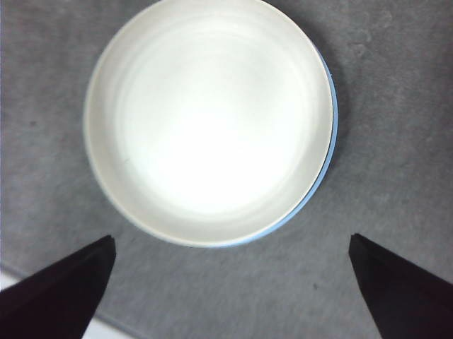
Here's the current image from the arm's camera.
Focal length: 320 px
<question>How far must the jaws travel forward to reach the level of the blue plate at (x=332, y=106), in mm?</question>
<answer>about 135 mm</answer>
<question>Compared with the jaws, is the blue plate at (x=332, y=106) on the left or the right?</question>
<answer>right</answer>
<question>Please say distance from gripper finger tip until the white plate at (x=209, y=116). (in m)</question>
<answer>about 0.177 m</answer>
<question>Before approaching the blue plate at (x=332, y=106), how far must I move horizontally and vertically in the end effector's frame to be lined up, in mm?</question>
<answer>74 mm to the right; 29 mm up</answer>
